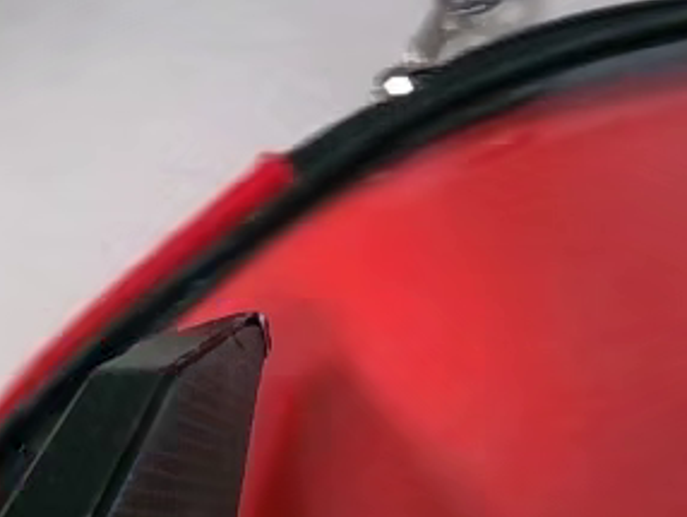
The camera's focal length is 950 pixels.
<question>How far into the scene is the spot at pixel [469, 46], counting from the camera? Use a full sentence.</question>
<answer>The distance from the camera to the spot at pixel [469, 46] comes out to 15 cm.</answer>
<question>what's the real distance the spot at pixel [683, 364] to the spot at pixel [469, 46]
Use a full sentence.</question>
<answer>The straight-line distance between the spot at pixel [683, 364] and the spot at pixel [469, 46] is 7 cm.</answer>
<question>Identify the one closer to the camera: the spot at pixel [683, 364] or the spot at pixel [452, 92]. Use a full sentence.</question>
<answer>Of the spot at pixel [452, 92] and the spot at pixel [683, 364], the one nearer the lens is the spot at pixel [683, 364].</answer>
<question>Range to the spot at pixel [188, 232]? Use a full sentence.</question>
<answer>The camera is separated from the spot at pixel [188, 232] by 13 cm.</answer>
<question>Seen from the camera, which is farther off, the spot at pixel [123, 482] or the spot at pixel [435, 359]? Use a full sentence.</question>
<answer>Ranking the spot at pixel [123, 482] and the spot at pixel [435, 359] by depth, the farther comes out as the spot at pixel [435, 359].</answer>
